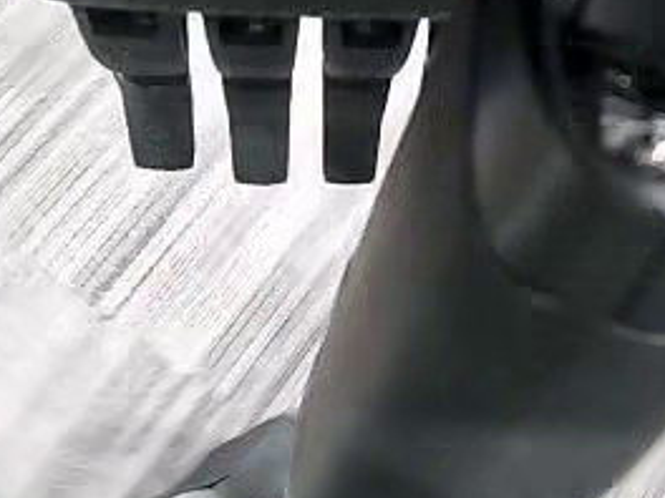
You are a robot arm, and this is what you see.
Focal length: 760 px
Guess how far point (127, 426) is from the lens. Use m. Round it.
0.57 m.
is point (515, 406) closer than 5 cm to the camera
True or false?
False.
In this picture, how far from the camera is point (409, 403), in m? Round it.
0.09 m.
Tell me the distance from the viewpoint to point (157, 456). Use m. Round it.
0.57 m.
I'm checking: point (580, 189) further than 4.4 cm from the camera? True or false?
True.
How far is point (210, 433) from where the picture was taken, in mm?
579 mm.
